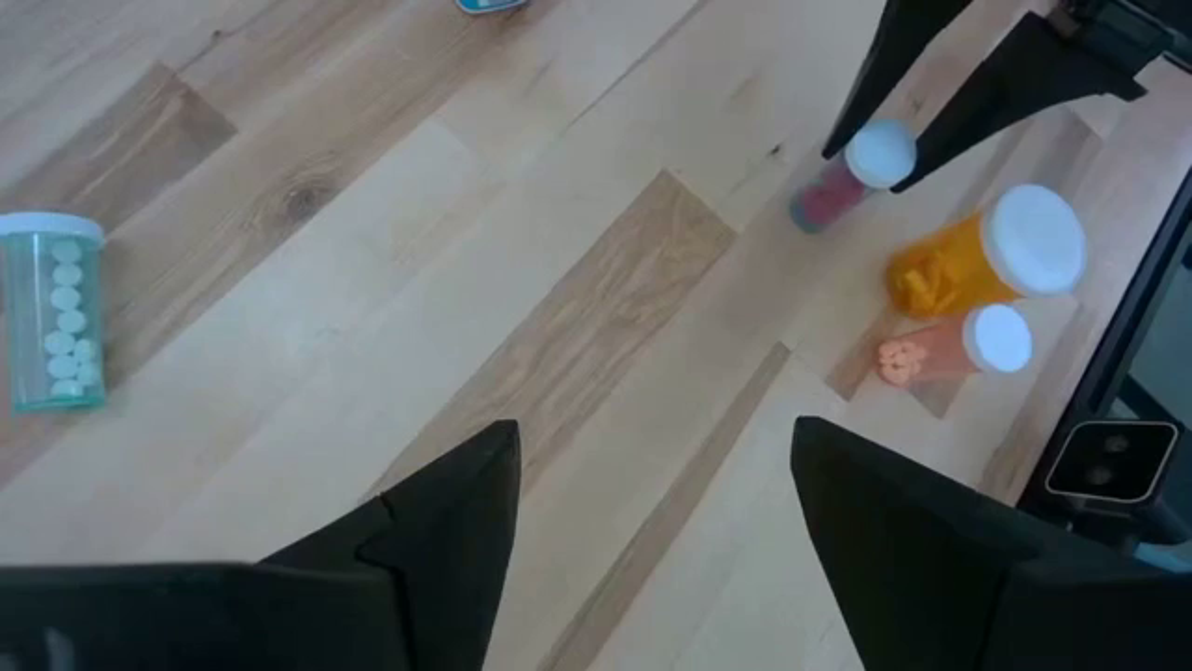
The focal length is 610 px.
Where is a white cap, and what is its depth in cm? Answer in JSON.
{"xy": [995, 325], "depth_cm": 22.6}
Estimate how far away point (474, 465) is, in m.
0.084
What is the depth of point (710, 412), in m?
0.258
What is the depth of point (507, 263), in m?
0.249
